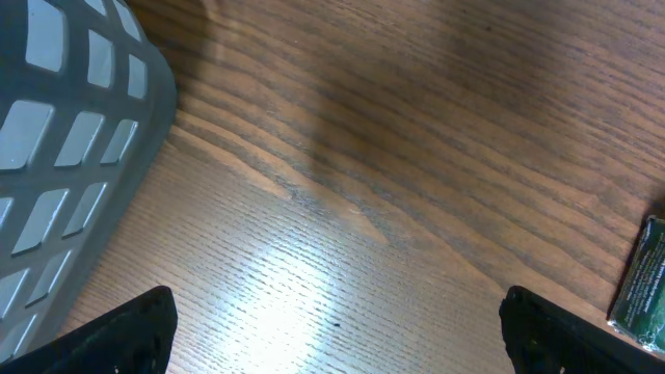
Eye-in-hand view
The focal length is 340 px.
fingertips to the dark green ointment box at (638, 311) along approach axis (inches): 2.2
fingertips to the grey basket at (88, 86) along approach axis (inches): 2.1
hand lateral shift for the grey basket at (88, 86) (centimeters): left 8.8
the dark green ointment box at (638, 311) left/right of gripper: right
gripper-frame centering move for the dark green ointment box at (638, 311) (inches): right 6.2; down 2.4
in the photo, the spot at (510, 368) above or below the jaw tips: below
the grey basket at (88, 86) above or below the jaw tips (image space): above
